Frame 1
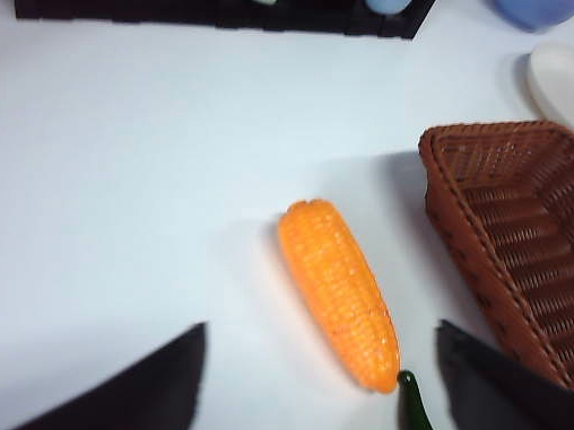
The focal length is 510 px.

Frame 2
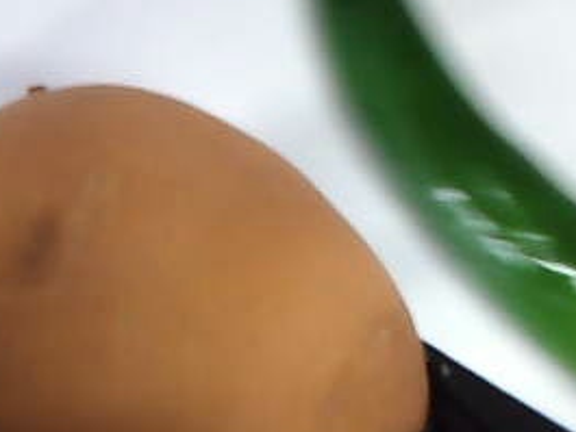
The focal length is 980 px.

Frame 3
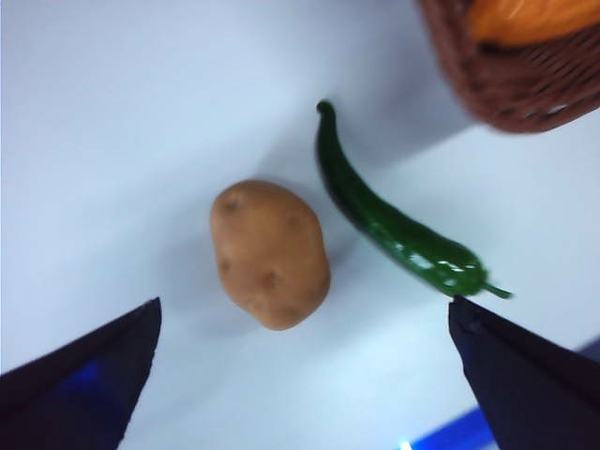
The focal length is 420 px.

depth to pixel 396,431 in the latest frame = 27.8 cm
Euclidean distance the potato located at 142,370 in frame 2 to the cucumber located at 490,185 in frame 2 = 11.7 cm
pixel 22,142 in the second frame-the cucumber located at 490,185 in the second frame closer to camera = pixel 22,142 in the second frame
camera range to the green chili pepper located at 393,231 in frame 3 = 25.4 cm
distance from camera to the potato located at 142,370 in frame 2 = 8.9 cm
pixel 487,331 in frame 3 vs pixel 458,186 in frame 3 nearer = pixel 487,331 in frame 3
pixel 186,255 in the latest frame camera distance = 28.6 cm
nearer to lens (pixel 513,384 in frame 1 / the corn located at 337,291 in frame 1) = pixel 513,384 in frame 1
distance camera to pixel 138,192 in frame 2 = 9.6 cm
